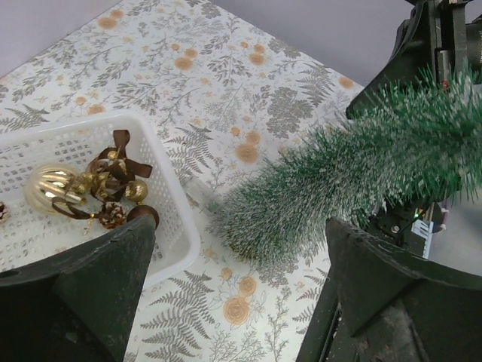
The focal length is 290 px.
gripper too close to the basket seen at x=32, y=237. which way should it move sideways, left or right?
right
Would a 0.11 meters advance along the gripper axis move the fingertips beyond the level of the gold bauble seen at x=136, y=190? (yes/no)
no
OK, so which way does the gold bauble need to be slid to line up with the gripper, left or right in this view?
right
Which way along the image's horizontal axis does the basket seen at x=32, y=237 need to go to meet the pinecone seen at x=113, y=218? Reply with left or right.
right
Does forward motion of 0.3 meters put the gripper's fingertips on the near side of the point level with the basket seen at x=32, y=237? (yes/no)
no
